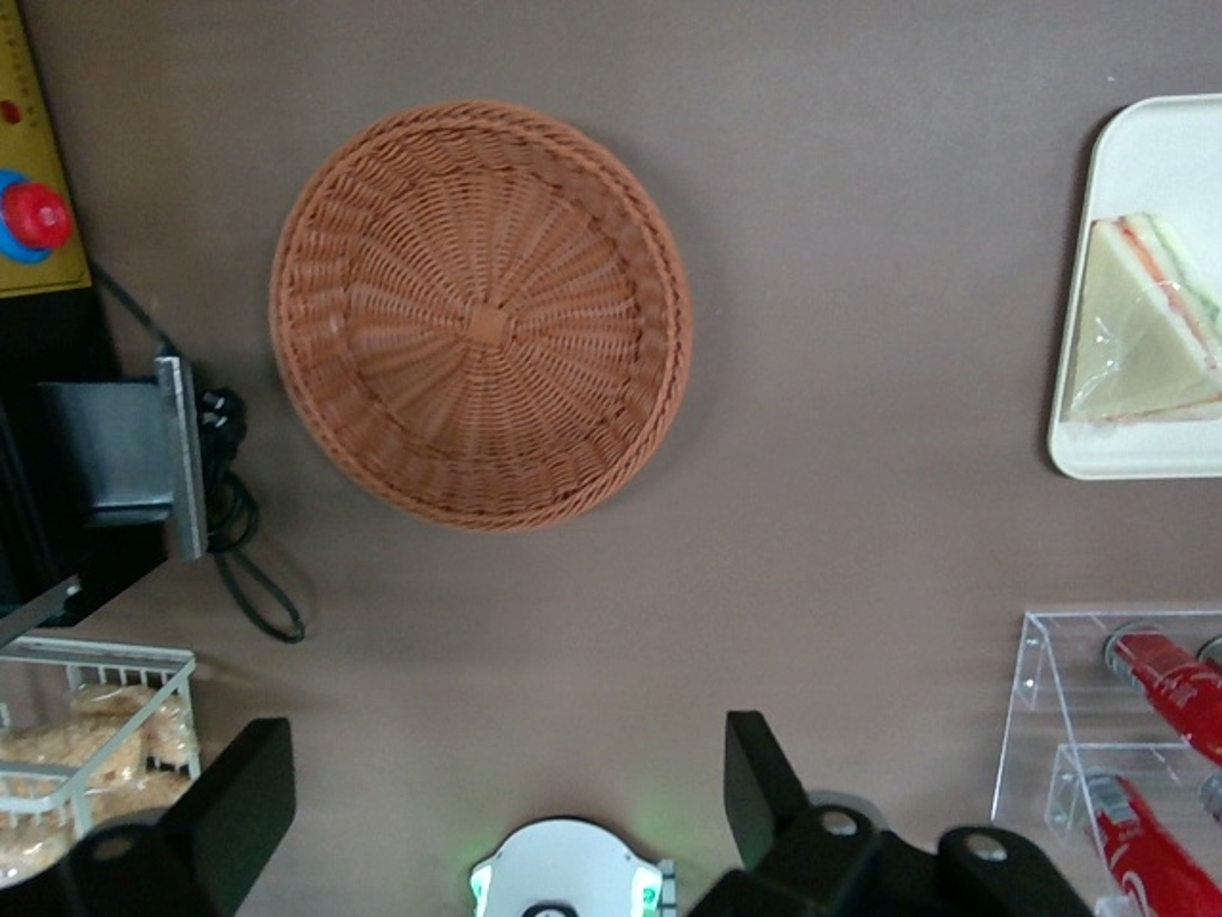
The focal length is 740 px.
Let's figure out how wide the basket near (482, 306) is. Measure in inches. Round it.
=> approx. 11 in
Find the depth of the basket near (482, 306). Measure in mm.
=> approx. 542 mm
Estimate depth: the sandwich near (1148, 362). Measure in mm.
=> approx. 536 mm
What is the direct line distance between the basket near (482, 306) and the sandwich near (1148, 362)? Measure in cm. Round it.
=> approx. 49 cm
